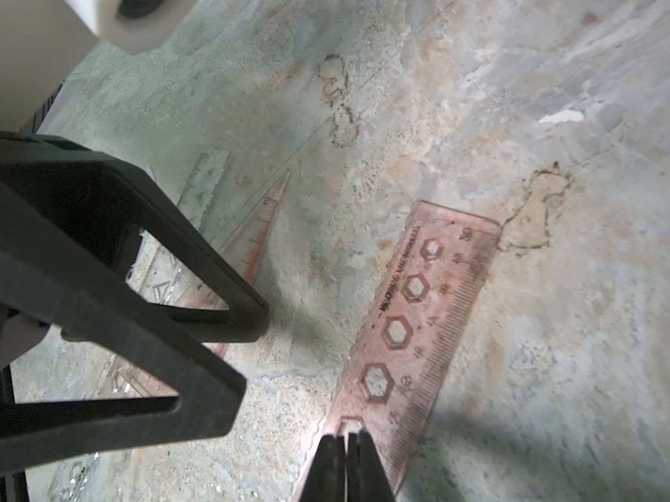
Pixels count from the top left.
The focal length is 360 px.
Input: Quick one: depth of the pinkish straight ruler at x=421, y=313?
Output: Roughly 11.1 centimeters.
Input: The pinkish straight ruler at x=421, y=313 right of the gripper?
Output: Yes
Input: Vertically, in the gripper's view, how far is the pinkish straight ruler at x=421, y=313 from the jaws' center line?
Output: Moving 2.1 centimeters up aligns it.
